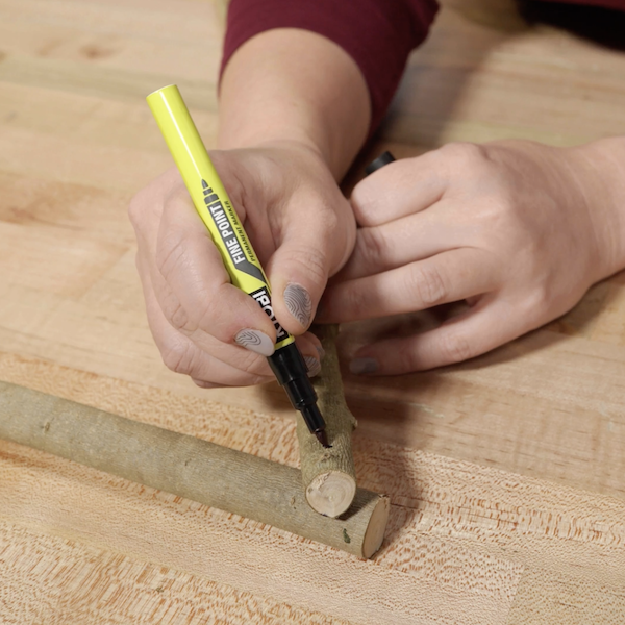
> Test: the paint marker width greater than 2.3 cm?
No
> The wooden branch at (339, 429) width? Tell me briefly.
Somewhere near 1.7 cm.
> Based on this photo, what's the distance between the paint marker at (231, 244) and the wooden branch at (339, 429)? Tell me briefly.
approx 7.4 cm
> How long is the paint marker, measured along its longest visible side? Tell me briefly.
Approximately 13.4 cm.
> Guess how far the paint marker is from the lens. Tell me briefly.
I'd say 38.0 cm.
